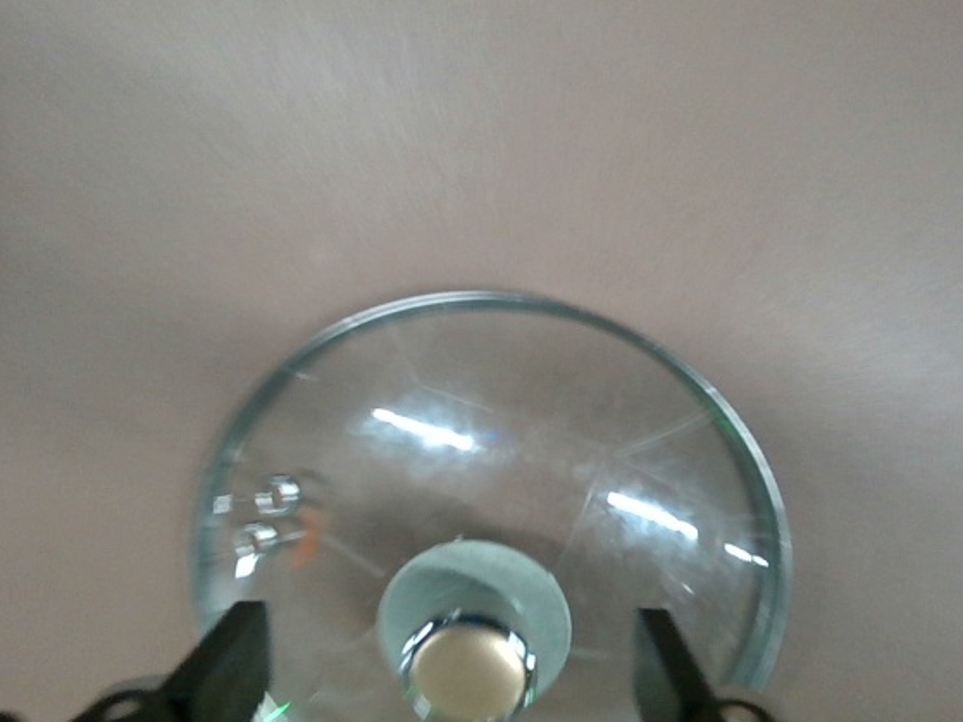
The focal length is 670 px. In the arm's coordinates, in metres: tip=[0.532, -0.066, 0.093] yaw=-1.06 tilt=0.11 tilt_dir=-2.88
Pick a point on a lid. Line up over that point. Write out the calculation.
Lid: pixel (491, 440)
Where the gripper would land: (475, 501)
Offset right in the image ≈ 0.007 m
Offset up in the image ≈ 0.026 m
Image right, in the arm's axes = (cos(yaw), sin(yaw)) = (cos(-1.06), sin(-1.06)) = (0.489, -0.872)
Image up, in the arm's axes = (-sin(yaw), cos(yaw)) = (0.872, 0.489)
Move = offset right × image right + offset up × image up = 0.007 × (0.489, -0.872) + 0.026 × (0.872, 0.489) = (0.026, 0.007) m
Goal = tip + move = (0.532, -0.066) + (0.026, 0.007) = (0.558, -0.059) m
Length of the move = √(0.026² + 0.007²) = 0.027 m
Lined up to begin with (within 0.02 m)? 0.027 ≥ 0.02, so no
